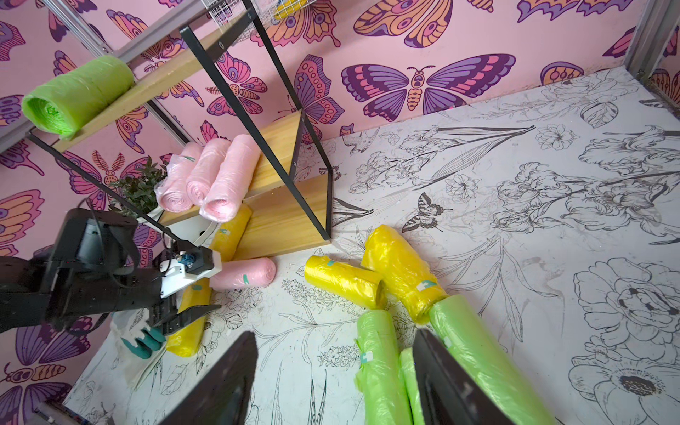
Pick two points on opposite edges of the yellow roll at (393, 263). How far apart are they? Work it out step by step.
True span ≈ 12.8 cm
Edges: (369, 237), (432, 305)
Span in pixels = √((432 - 369)² + (305 - 237)²) = 93 px
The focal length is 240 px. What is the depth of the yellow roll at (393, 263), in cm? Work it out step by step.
Distance = focal length × true span / span in pixels = 240 × 12.8 / 93 = 33.0 cm
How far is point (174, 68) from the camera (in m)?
0.274
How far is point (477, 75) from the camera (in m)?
0.553
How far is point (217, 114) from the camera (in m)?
0.792
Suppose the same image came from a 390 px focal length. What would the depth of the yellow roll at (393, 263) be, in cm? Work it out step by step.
Distance = focal length × true span / span in pixels = 390 × 12.8 / 93 = 53.7 cm
